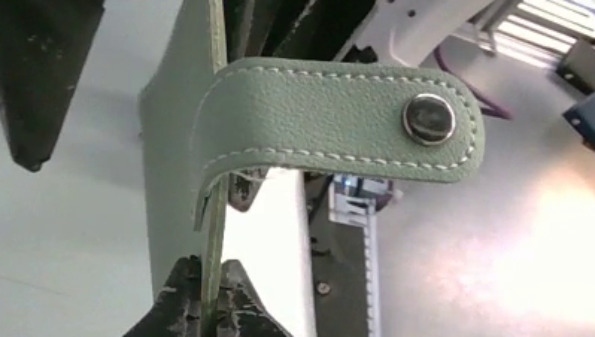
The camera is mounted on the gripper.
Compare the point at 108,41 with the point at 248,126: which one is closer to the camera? the point at 248,126
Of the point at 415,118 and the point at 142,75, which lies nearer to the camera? the point at 415,118
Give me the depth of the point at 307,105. 0.109 m
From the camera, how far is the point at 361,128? 0.108 m
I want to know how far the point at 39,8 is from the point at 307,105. 0.153 m
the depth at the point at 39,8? 0.221 m
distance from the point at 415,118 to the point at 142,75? 0.501 m
